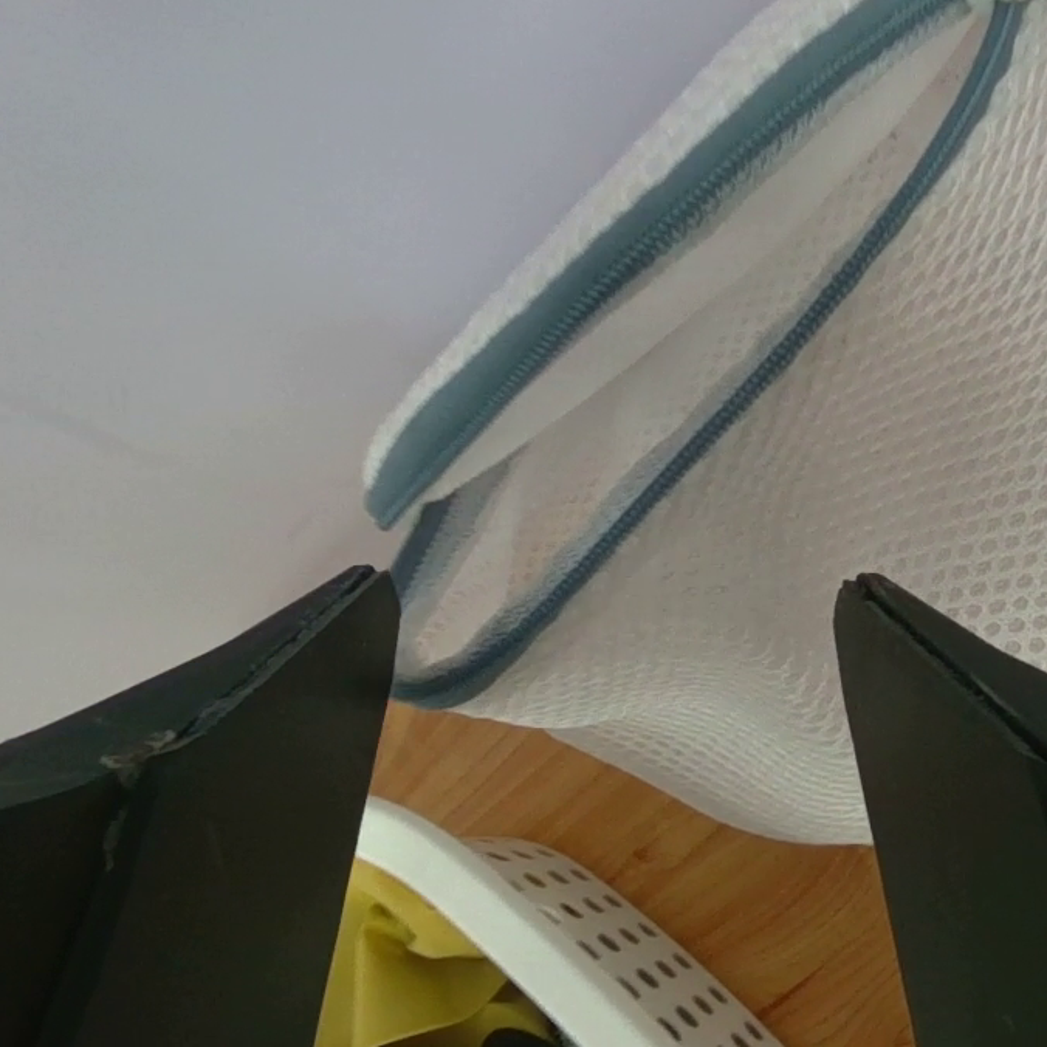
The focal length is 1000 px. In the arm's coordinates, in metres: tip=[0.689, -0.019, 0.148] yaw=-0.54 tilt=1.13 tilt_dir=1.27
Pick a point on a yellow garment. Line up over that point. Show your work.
Yellow garment: pixel (415, 995)
Going straight down, the gripper lands at: (832, 631)
Error right in the picture ≈ -0.075 m
Error up in the picture ≈ -0.077 m
Picture right, in the arm's axes = (cos(yaw), sin(yaw)) = (cos(-0.54), sin(-0.54)) = (0.858, -0.514)
Picture up, in the arm's axes = (-sin(yaw), cos(yaw)) = (0.514, 0.858)
Move = error right * picture right + error up * picture up = -0.075 * (0.858, -0.514) + (-0.077) * (0.514, 0.858) = (-0.104, -0.028) m
New position = tip + move = (0.689, -0.019) + (-0.104, -0.028) = (0.585, -0.047) m
Distance to move = sqrt((-0.104)^2 + (-0.028)^2) = 0.108 m
Lined up already (within 0.02 m)? 0.108 >= 0.02, so no
